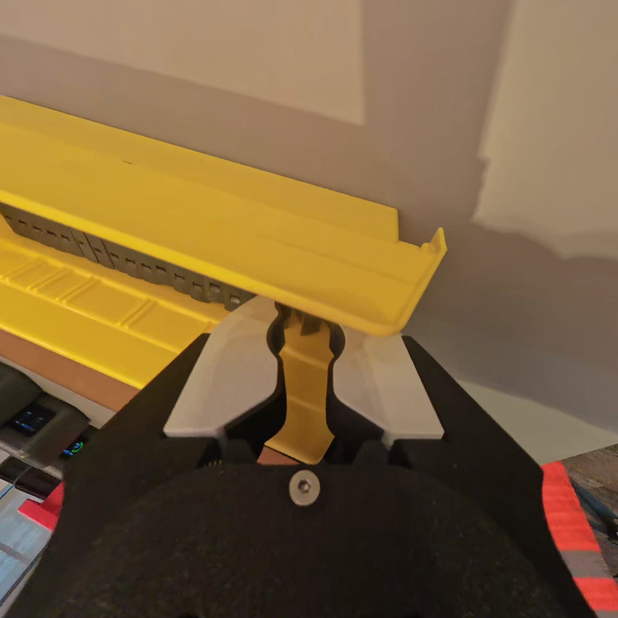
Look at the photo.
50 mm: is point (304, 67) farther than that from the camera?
Yep.

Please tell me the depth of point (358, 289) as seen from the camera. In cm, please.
~7.3 cm.

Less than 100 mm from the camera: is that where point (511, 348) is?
Nope.

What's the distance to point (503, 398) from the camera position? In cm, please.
~19.7 cm.

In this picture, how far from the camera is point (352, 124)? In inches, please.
~4.7 in.

